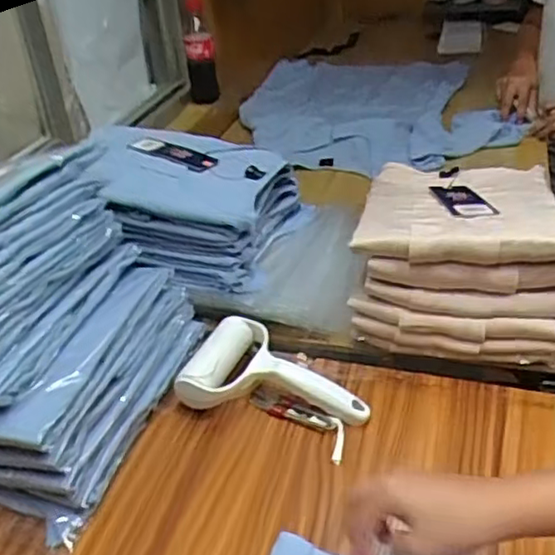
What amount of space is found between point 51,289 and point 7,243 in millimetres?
64

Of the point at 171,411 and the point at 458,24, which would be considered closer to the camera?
the point at 171,411

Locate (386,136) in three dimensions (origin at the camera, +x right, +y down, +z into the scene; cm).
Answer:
(19.7, -25.6, 118.7)

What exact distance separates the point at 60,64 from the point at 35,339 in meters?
0.538

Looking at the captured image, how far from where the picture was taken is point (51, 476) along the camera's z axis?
1.805ft

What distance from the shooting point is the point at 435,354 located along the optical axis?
683mm

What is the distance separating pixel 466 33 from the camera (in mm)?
1770

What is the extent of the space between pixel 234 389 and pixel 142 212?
9.24 inches

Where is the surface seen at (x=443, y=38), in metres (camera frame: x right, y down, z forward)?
(0.465, -0.669, 1.835)

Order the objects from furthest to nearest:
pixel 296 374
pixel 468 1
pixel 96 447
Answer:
1. pixel 468 1
2. pixel 296 374
3. pixel 96 447

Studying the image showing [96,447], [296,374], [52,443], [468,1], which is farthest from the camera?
[468,1]

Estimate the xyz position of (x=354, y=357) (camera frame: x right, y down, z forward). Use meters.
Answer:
(0.087, 0.090, 0.735)

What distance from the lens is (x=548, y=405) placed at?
0.653m

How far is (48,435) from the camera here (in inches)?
20.69

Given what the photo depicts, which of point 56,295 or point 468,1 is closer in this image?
point 56,295

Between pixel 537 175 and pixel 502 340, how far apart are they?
253mm

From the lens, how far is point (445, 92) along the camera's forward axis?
1.355m

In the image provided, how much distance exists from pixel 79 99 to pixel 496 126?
0.726 meters

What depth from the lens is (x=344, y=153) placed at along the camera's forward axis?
44.60 inches

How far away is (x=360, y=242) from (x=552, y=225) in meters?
0.184

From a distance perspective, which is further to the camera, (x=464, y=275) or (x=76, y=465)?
(x=464, y=275)

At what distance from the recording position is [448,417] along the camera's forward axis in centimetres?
65.2

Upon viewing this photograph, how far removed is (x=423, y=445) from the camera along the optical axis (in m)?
0.628
